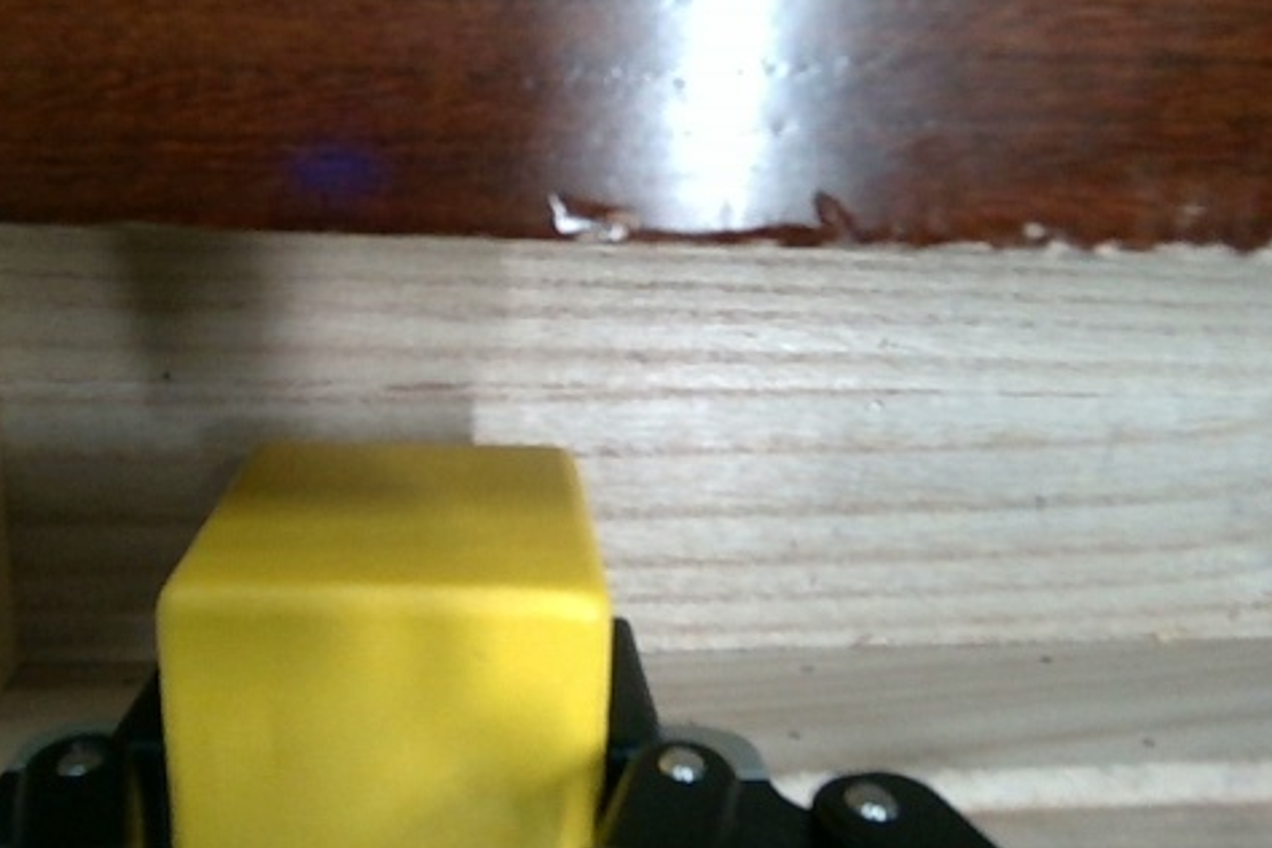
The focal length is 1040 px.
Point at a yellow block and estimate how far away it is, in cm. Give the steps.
Location: (385, 613)
Opposite edges: (165, 691), (607, 691)
Span in pixels = 607 - 165 = 442 px
Real span: about 4.9 cm
Depth = focal length * real span / span in pixels = 1040 * 4.9 / 442 = 11.5 cm
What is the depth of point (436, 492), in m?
0.142
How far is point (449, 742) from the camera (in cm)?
11.6
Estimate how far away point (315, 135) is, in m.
0.098
